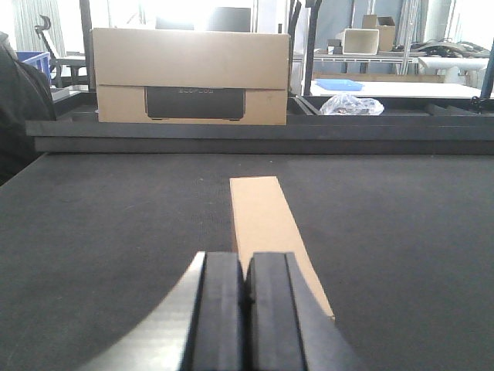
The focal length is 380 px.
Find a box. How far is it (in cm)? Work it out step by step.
Location: (170, 76)
Endpoints: (95, 74), (287, 79)
Apparent size = sqrt((287 - 95)^2 + (79 - 74)^2) = 192 px
Physical size ≈ 46.2 cm
Depth = focal length * physical size / apparent size = 380 * 46.2 / 192 = 91.4 cm
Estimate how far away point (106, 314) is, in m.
0.434
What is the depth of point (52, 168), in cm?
85.3
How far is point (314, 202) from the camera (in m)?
0.715
